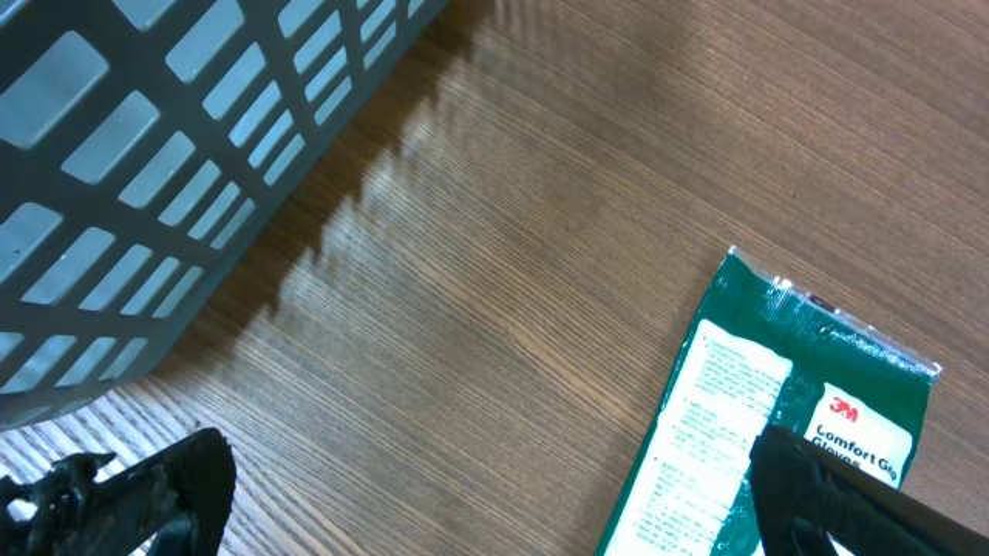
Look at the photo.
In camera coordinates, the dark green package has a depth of 26.6 cm.
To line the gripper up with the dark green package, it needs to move 15.4 cm to the right.
